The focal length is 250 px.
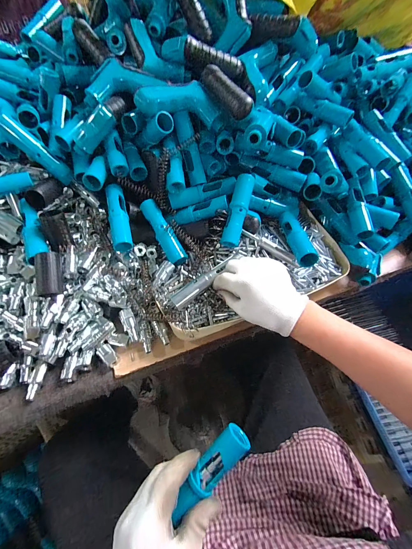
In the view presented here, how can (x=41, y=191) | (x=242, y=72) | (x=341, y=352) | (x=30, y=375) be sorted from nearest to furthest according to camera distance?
(x=341, y=352)
(x=30, y=375)
(x=41, y=191)
(x=242, y=72)

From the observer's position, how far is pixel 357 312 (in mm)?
668

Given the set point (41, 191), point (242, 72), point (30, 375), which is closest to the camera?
point (30, 375)

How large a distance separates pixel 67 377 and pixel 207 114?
1.530 ft

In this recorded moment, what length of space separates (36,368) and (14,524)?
59.4 cm

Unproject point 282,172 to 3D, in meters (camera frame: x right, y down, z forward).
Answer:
(0.138, -0.184, 0.446)

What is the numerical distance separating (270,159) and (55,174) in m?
0.384

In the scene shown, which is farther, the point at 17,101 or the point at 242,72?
the point at 17,101

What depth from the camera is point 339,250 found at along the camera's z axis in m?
0.451

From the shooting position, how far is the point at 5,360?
1.149 ft

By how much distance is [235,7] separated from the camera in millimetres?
459

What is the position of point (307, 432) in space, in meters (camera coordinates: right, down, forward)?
(0.182, 0.284, 0.443)

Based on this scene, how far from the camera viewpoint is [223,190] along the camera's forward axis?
433mm

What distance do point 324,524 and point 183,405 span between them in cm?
60.6

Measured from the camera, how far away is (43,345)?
36.4cm

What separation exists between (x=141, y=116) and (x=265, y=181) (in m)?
0.240

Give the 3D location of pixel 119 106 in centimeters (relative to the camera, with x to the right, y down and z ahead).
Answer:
(-14.6, -28.6, 41.9)

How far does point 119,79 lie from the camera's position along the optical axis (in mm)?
416

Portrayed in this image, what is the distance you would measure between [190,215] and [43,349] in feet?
1.013

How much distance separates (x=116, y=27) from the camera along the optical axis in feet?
1.566

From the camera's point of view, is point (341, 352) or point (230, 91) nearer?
point (341, 352)

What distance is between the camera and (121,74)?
42.0 centimetres

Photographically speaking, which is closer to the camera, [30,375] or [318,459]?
[30,375]
